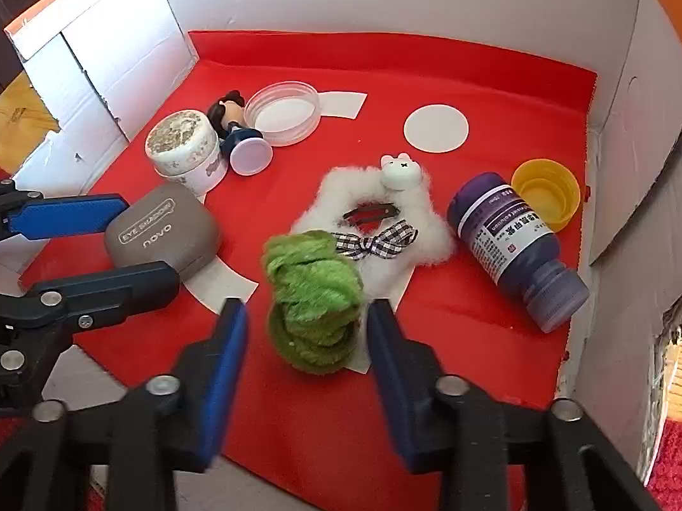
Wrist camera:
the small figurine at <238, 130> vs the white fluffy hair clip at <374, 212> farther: small figurine
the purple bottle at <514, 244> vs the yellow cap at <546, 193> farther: yellow cap
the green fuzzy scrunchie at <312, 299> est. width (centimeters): 2.7
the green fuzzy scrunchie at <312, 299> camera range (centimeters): 10.7
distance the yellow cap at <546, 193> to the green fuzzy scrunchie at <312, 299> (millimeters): 107
